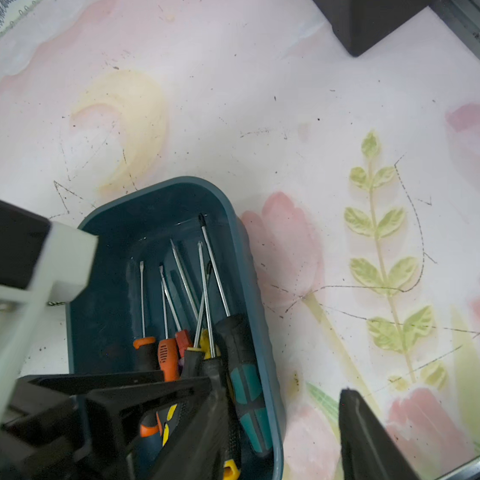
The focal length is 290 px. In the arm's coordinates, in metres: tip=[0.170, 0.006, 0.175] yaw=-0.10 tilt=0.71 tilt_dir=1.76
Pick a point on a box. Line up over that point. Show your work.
Box: at (158, 187)
Spot straight below the gripper: (326, 347)
Error right in the image ~ -0.135 m
Error up in the image ~ 0.125 m
Image right, in the arm's axes = (cos(yaw), sin(yaw)) = (cos(-0.10), sin(-0.10)) = (0.995, -0.100)
Image up, in the arm's axes = (-sin(yaw), cos(yaw)) = (0.100, 0.995)
Move = error right * image right + error up * image up = -0.135 * (0.995, -0.100) + 0.125 * (0.100, 0.995) = (-0.122, 0.138) m
New position = tip + move = (0.170, 0.006) + (-0.122, 0.138) = (0.048, 0.144) m
Length of the move = sqrt((-0.122)**2 + 0.138**2) = 0.184 m
Lined up already (within 0.02 m)? 0.184 >= 0.02, so no
